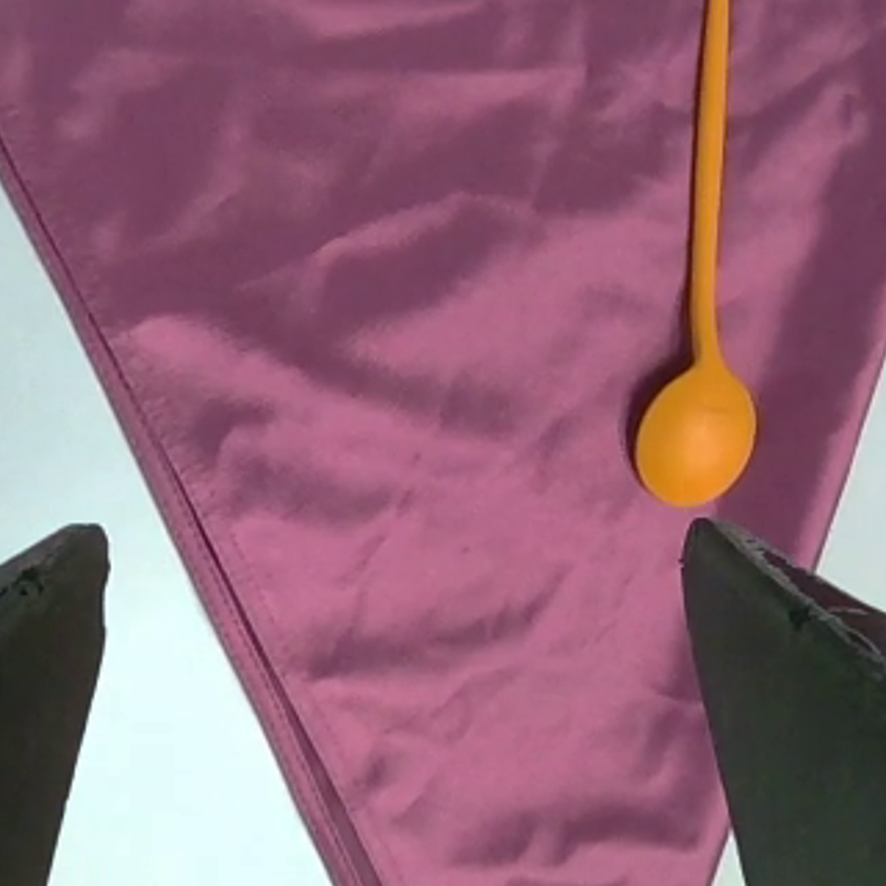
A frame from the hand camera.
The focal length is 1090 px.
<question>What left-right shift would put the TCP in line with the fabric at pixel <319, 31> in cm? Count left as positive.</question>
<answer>2.1</answer>
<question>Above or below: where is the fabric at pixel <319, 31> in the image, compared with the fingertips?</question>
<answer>above</answer>
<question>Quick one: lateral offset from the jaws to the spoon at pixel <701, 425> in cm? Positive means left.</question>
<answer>-9.2</answer>
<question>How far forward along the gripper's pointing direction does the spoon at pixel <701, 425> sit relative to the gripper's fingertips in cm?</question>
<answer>12.7</answer>
